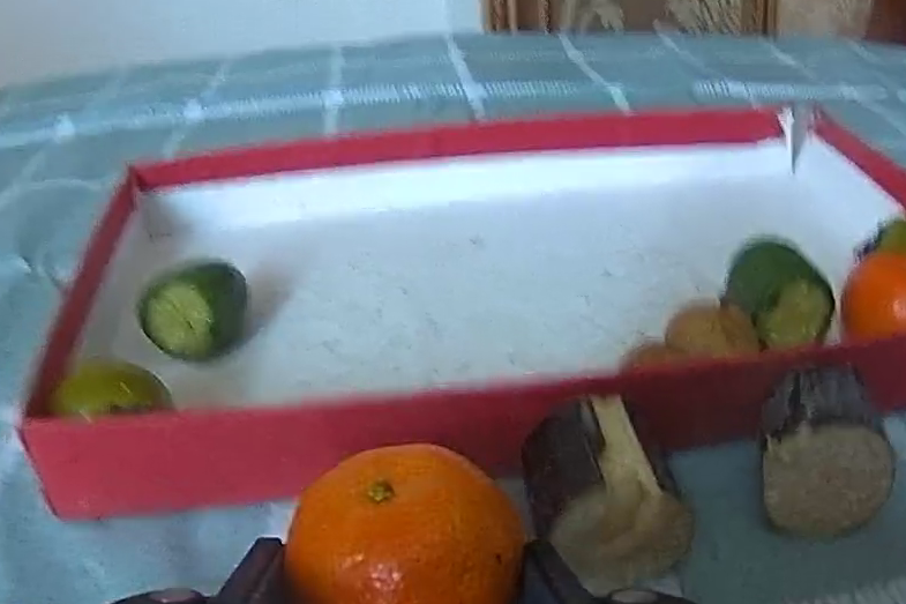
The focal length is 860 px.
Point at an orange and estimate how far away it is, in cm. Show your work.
Location: (404, 557)
Opposite edges: (285, 560), (522, 560)
Size in the image = 522 − 285 = 237 px
Real size ≈ 3.7 cm
Depth = focal length × real size / size in the image = 860 × 3.7 / 237 = 13.4 cm
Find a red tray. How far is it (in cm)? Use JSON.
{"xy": [152, 472], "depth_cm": 20.7}
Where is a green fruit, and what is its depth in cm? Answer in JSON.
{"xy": [106, 390], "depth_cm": 21.0}
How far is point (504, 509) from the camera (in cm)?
13.8
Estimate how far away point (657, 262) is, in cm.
31.9
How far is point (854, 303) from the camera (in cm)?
24.7
